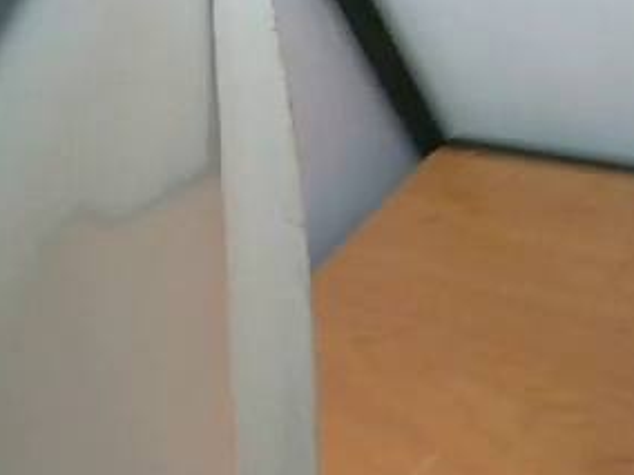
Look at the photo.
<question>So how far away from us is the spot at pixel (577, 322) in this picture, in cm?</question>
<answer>55 centimetres</answer>
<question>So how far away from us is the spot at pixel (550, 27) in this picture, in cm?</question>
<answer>63 centimetres</answer>
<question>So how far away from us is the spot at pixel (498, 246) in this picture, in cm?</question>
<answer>64 centimetres</answer>
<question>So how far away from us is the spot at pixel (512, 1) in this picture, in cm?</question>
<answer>64 centimetres</answer>
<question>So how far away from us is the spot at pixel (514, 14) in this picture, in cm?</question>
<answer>64 centimetres</answer>
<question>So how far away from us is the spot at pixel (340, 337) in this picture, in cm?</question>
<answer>65 centimetres</answer>
